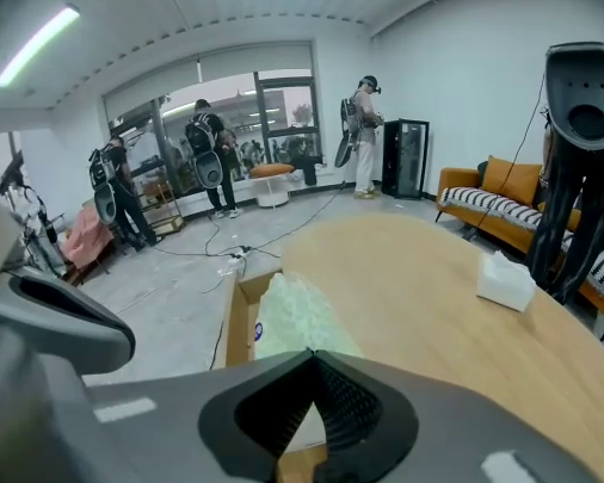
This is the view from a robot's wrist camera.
What's the z-distance of the spot @ (244, 319) from the camera? A rough figure will do.
0.4 metres
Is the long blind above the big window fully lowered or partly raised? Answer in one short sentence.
The blind is partly raised, leaving most of the window uncovered.
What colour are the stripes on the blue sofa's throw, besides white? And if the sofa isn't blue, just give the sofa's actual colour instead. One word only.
Orange
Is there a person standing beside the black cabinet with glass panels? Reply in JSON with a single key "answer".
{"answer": "yes"}
